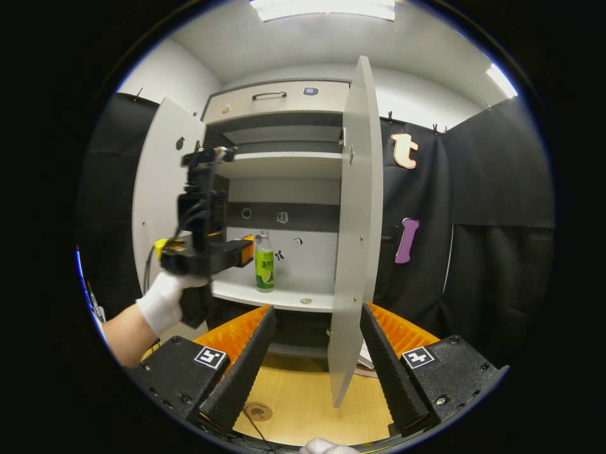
The spot at column 226, row 340 — depth? (Unit: inches) Return JSON.
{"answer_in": 3.4}
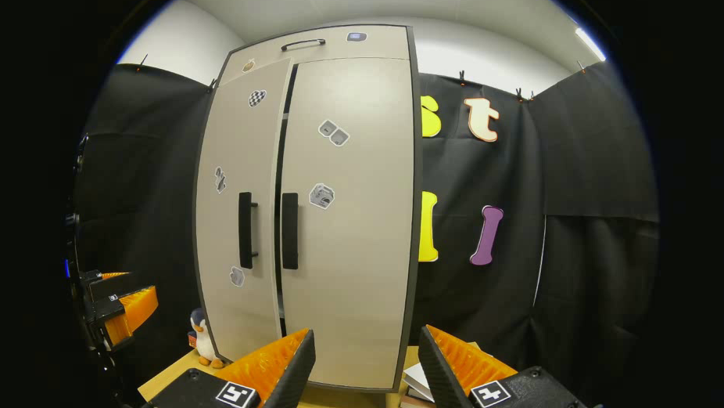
The spot at column 494, row 261 — depth? (Unit: inches) Return JSON.
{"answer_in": 36.3}
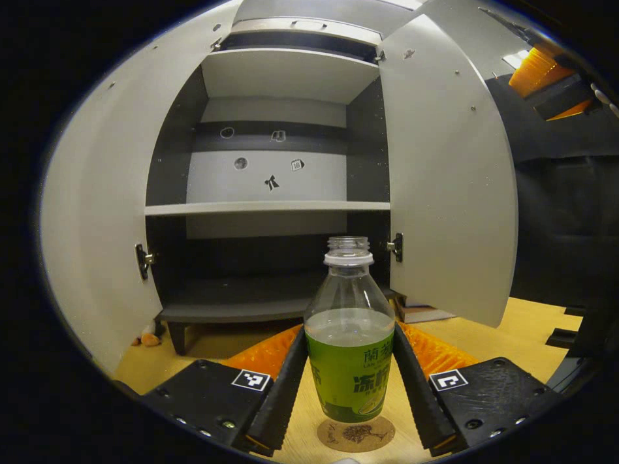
The spot at column 486, row 100 — depth? (Unit: inches) Return JSON.
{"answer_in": 5.8}
